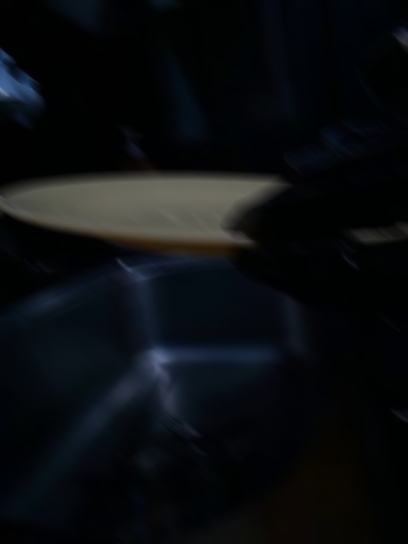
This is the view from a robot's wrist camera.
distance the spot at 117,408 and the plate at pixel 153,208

16.7 inches

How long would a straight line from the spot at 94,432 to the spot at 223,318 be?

10.8 inches

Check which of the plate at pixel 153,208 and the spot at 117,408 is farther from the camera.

the spot at 117,408

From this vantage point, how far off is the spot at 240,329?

24.3 inches

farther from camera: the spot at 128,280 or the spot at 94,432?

the spot at 128,280

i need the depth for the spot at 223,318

24.6 inches

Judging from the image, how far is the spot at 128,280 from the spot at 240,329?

8.6 inches

